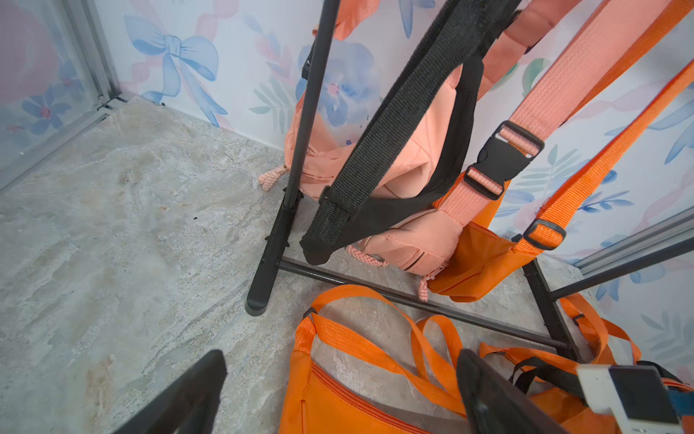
Operator: From the camera's view, does the orange strap seen at (557, 210) add to the count of things on the gripper's right side?
Options: yes | no
Robot: yes
Operator: Which of the pink strap seen at (620, 20) or the orange strap seen at (557, 210) has the larger y coordinate if y increases downward in the image?
Options: the orange strap | the pink strap
Robot: the orange strap
